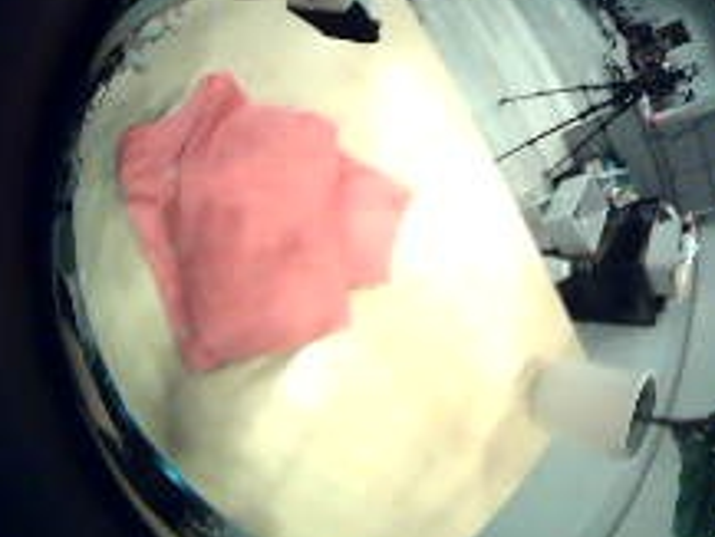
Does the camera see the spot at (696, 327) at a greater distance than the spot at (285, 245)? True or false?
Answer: True.
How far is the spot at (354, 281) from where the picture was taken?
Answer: 32.7 cm.
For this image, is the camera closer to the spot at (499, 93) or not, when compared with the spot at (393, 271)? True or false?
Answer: False.
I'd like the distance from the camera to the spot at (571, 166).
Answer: 125.2 cm.
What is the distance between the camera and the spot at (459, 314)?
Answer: 36.8 cm.
